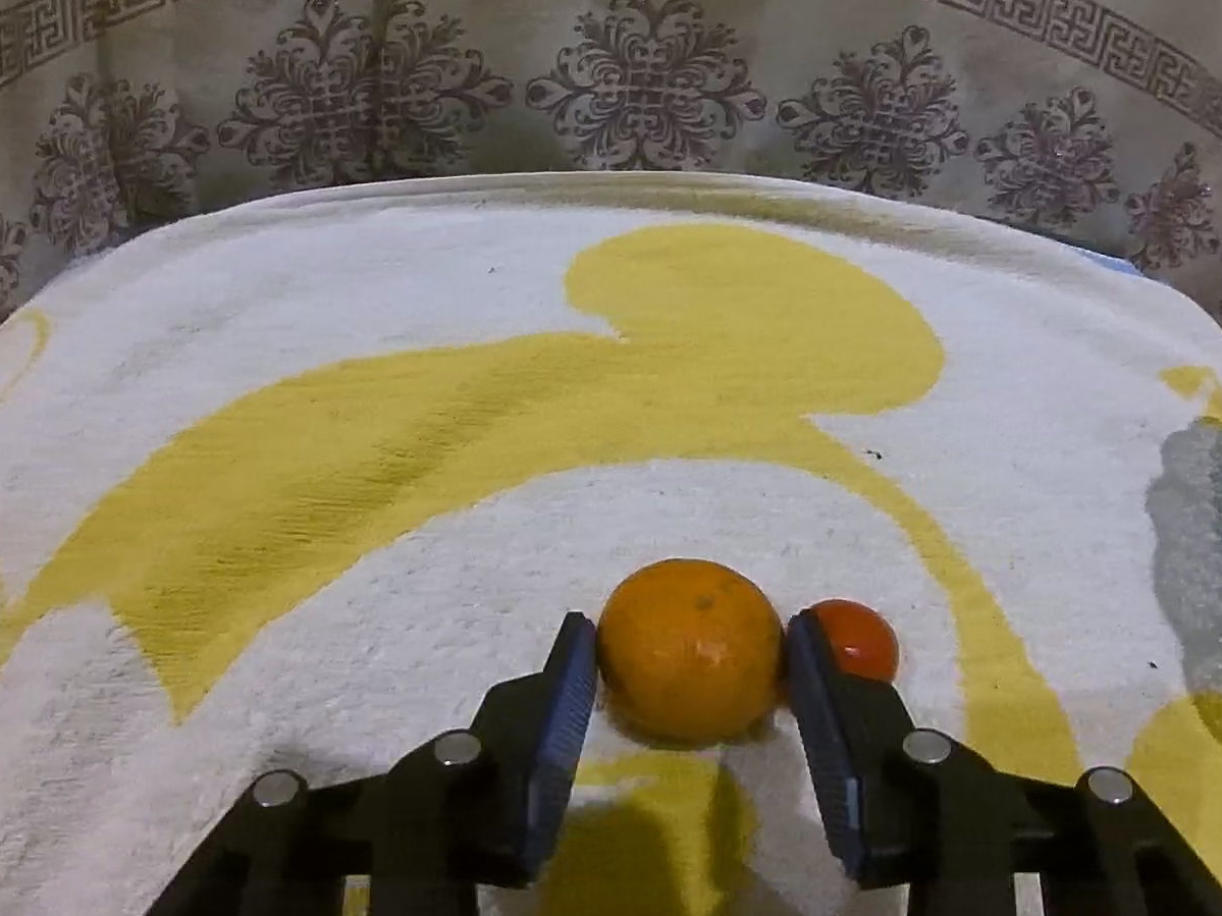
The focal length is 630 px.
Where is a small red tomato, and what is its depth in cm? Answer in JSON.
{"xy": [859, 635], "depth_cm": 12.8}
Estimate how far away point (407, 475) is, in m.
0.157
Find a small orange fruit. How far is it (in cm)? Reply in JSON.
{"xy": [689, 640], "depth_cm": 11.5}
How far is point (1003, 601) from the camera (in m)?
0.162
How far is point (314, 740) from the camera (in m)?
0.107
